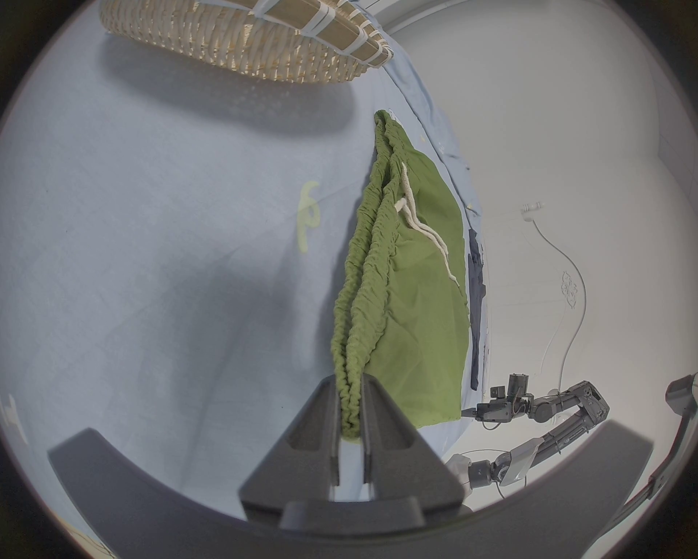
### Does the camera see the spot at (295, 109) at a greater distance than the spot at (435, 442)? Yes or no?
no

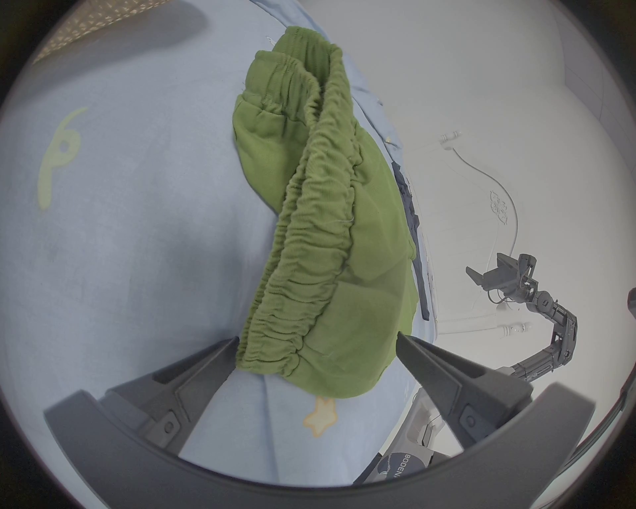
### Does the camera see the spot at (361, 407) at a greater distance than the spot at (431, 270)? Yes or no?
no

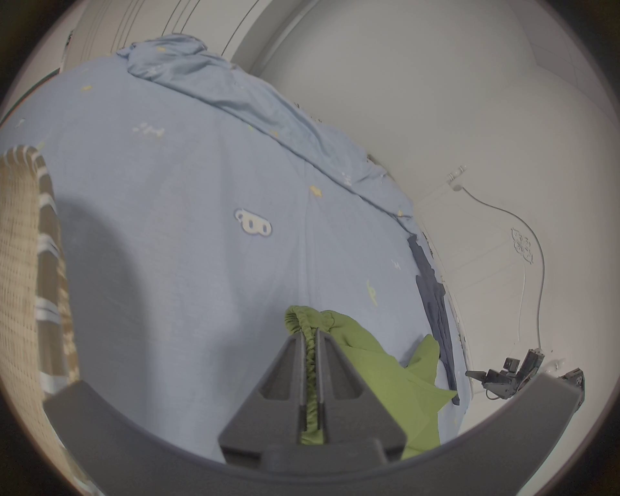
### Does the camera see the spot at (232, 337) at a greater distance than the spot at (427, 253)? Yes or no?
no

